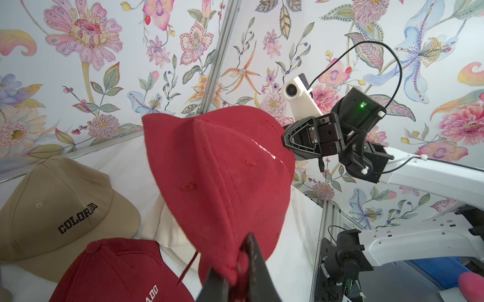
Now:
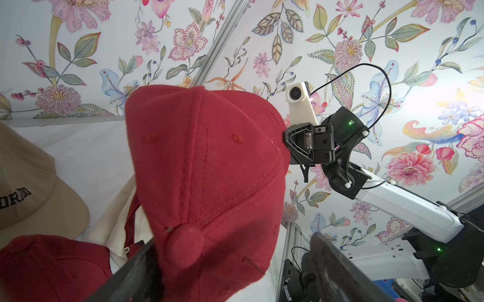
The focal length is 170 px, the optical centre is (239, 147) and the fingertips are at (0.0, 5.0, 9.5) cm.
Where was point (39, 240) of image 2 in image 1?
[105, 243]
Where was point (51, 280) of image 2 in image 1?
[117, 271]
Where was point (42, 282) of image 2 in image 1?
[111, 273]
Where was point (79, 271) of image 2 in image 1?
[136, 262]
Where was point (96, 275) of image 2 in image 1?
[149, 264]
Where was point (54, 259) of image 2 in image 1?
[116, 256]
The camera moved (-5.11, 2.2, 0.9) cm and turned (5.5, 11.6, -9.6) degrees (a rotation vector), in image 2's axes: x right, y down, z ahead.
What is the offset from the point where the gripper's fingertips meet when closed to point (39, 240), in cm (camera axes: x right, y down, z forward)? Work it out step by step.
In image 1: (105, 243)
Lens distortion: small
Corrected for the turn = (105, 243) rotated by (-5.5, -11.6, 9.6) degrees = (3, 257)
Parallax in x = 3 - 39 = -36 px
Pixels from centre = 3 - 239 = -236 px
Depth = (focal length × move right - pixels from centre × move ahead) / parallax = (170 × (-5.11) - (-236) × 0.9) / (-36) = (-868.7 - (-212.4)) / (-36) = -656.3 / (-36) = 18.2 cm
Right of the camera ≈ -21.5 cm
Down from the camera ≈ 9.4 cm
From the fingertips = (right, down, depth) - fingertips = (-21.5, 9.4, 18.2) - (0.0, 5.0, 9.5) = (-21.5, 4.4, 8.7) cm
Between the fingers? no
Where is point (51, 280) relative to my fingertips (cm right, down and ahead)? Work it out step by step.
In image 1: (117, 271)
Lens distortion: small, but non-square pixels can throw off triangulation
Depth ≈ 16.7 cm
Right of the camera ≈ -18.6 cm
Down from the camera ≈ 12.4 cm
From the fingertips = (right, down, depth) - fingertips = (-18.6, 12.4, 16.7) - (0.0, 5.0, 9.5) = (-18.6, 7.4, 7.2) cm
Between the fingers? no
